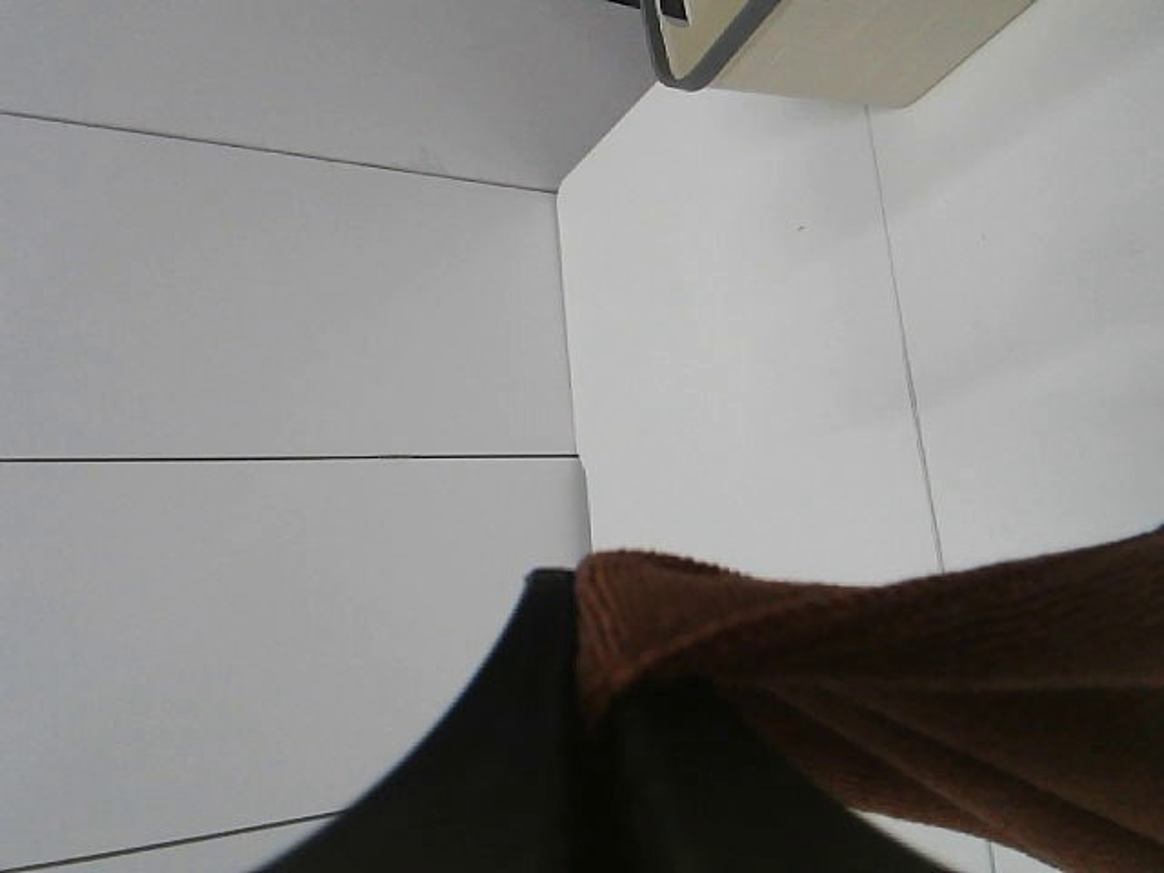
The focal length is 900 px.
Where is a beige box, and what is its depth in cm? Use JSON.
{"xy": [879, 53], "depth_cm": 62.6}
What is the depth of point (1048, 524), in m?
0.602
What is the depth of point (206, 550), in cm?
94.5
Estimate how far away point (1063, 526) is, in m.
0.593
